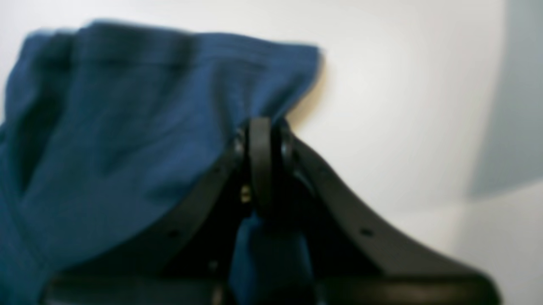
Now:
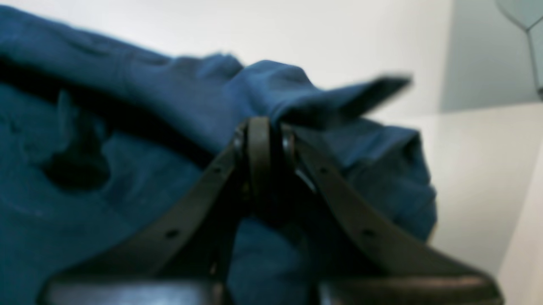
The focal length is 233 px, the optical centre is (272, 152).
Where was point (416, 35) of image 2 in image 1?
[431, 56]
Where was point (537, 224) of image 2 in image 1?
out of view
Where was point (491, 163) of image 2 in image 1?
[536, 283]
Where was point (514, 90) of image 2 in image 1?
out of view
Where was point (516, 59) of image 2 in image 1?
out of view
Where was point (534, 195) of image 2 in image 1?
out of view
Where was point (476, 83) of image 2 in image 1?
[534, 139]
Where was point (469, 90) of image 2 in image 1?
[519, 156]
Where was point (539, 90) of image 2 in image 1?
out of view
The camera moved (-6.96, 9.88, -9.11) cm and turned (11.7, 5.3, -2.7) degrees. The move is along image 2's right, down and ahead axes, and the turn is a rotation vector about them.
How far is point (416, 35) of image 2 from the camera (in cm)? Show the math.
Same point in image 1: (431, 56)
Lens distortion: small
Corrected for the turn = (431, 56) rotated by (-11.7, -5.3, 2.7) degrees = (396, 118)
Disparity in y = 118 − 35 = 83 px
Pixels from centre = 118 − 152 = -34 px
Depth = (focal length × move down − pixels from centre × move ahead) / disparity = (233 × 9.88 − (-34) × (-9.11)) / 83 = (2302.04 − 309.74) / 83 = 1992.3 / 83 = 24.0 cm
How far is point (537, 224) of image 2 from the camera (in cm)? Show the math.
Same point in image 1: out of view, so can't triangulate
Depth ≈ 20.8 cm
